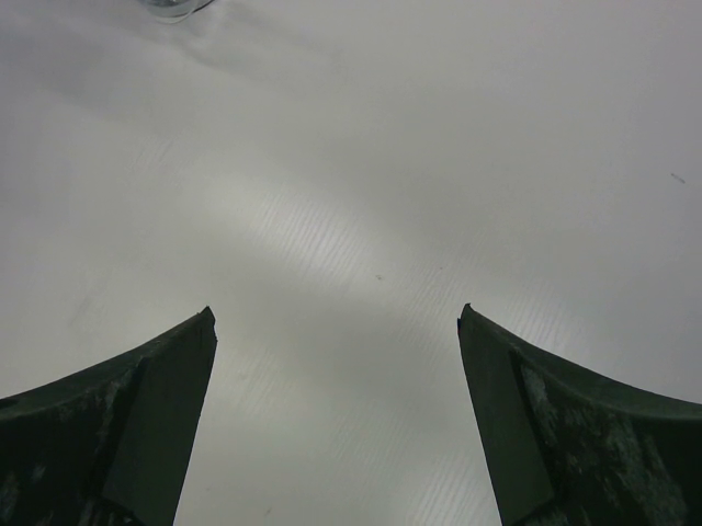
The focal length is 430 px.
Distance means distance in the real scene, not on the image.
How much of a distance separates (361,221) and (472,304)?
126mm

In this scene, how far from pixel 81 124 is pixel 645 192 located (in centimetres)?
58.7

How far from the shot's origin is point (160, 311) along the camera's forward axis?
0.43 metres

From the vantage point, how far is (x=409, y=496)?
36.3 cm

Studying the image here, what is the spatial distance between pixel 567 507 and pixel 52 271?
0.54 meters

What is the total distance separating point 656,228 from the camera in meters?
0.36

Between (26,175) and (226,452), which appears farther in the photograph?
(26,175)

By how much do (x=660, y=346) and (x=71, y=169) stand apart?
24.11 inches

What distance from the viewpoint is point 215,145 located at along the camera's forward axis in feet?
1.49

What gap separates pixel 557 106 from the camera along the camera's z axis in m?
0.39

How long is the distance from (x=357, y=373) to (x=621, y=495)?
13.09 inches

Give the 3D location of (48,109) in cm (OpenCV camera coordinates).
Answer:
(-36.3, -18.6, 50.6)

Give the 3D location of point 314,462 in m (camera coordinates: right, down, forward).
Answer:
(-0.036, 0.177, 0.383)

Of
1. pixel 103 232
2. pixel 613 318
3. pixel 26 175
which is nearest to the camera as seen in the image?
pixel 613 318

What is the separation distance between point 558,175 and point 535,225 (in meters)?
0.05

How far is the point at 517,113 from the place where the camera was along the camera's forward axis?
395 mm

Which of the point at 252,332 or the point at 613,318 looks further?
the point at 252,332

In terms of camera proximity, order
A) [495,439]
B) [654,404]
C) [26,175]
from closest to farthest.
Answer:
1. [654,404]
2. [495,439]
3. [26,175]

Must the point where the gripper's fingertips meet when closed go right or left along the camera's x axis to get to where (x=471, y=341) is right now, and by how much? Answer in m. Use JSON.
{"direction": "right", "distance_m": 0.043}

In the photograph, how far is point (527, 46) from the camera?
15.87 inches

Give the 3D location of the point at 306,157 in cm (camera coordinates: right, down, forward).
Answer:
(-4.7, -10.8, 43.0)

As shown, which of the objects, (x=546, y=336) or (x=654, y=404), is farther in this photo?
(x=546, y=336)

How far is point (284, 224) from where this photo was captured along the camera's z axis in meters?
0.42

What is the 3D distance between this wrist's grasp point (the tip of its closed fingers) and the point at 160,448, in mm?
65

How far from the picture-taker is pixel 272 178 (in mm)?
434

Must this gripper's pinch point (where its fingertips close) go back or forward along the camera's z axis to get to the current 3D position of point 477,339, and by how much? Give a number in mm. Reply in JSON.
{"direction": "back", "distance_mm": 20}

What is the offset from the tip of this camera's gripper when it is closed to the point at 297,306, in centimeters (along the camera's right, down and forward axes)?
(-4.7, 1.9, 25.9)
